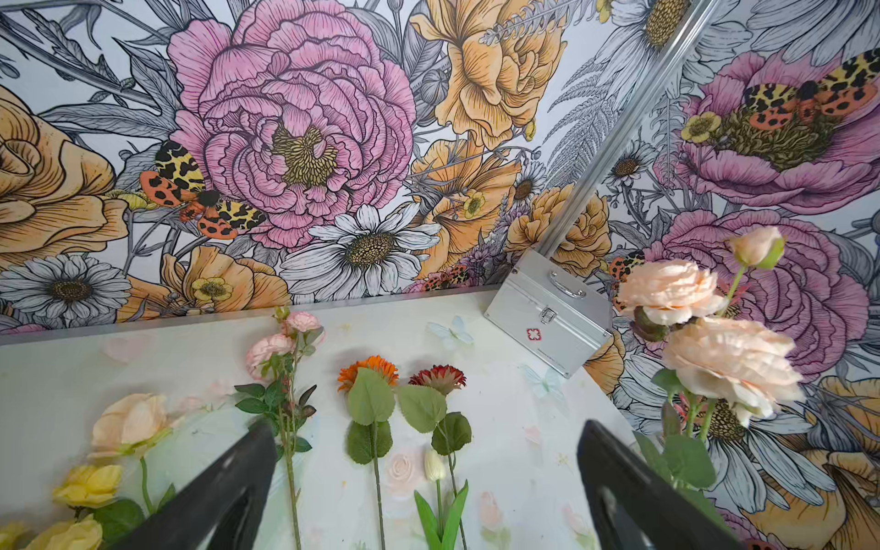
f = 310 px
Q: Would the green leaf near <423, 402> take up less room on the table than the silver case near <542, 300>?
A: yes
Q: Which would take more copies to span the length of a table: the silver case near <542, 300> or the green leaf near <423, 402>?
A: the green leaf
